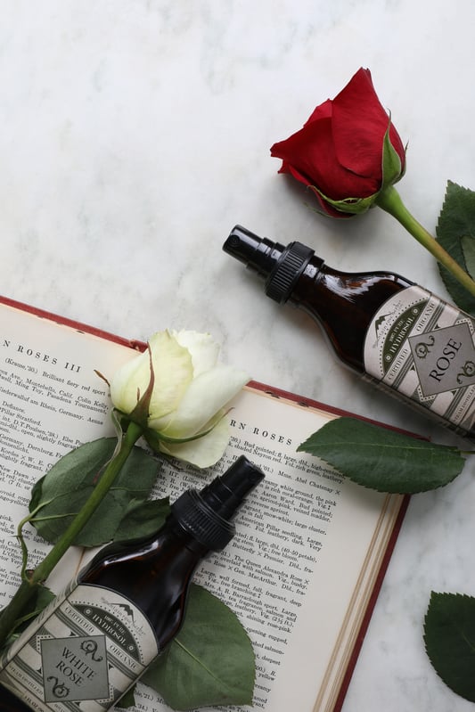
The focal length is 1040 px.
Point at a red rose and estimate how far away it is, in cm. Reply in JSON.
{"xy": [346, 151], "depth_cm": 45.4}
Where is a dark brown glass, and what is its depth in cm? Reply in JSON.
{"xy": [151, 576], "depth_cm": 43.7}
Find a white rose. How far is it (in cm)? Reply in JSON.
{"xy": [182, 395], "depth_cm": 43.5}
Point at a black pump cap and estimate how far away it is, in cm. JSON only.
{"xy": [217, 504], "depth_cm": 43.5}
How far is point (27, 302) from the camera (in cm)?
48.6
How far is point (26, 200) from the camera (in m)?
0.489
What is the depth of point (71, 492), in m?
0.459
